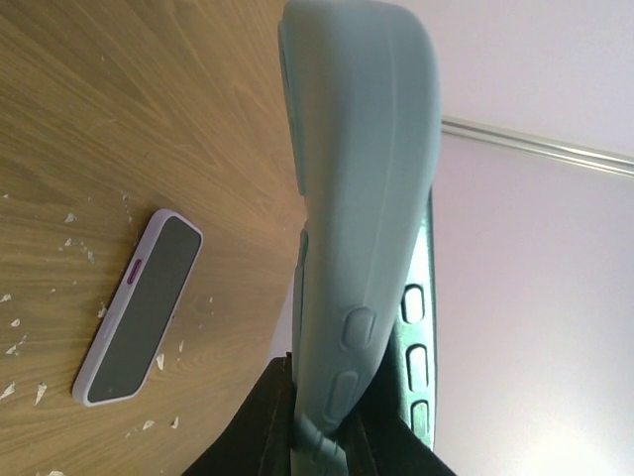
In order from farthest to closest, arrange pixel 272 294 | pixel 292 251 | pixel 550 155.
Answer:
1. pixel 550 155
2. pixel 292 251
3. pixel 272 294

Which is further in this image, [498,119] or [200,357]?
[498,119]

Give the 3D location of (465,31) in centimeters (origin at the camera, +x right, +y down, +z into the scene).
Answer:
(21.1, -29.7, 54.3)

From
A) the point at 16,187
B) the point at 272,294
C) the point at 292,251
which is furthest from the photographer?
the point at 292,251

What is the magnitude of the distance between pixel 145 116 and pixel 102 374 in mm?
181

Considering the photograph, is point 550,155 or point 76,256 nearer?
point 76,256

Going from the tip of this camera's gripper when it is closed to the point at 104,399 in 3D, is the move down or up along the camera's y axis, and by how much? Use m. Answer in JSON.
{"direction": "down", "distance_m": 0.081}

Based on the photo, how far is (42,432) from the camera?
0.25 m

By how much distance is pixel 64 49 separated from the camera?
191mm

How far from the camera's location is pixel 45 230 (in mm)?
210

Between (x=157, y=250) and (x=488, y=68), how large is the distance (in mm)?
575

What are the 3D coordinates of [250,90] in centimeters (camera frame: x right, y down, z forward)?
(-6.5, -15.1, 38.6)

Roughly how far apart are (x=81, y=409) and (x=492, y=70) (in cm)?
68.3

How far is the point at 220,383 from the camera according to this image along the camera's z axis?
55.3 centimetres

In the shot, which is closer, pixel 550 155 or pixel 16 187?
pixel 16 187

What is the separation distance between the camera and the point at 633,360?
2.320ft

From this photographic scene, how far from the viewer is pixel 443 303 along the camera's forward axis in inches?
30.75

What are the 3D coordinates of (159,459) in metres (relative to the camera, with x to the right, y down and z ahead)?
(-0.176, 0.245, 0.435)

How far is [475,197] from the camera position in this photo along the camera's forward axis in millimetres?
803

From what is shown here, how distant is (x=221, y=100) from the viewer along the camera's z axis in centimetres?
34.2

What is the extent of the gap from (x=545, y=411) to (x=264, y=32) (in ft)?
2.58

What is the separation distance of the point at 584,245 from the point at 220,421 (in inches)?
29.28

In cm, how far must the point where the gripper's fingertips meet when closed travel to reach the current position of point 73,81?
20.3

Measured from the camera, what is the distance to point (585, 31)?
1.565 ft

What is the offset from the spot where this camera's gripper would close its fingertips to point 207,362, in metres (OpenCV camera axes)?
(-0.136, 0.116, 0.390)

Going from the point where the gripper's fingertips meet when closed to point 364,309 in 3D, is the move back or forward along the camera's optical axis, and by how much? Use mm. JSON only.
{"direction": "back", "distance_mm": 39}

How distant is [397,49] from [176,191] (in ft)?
0.97
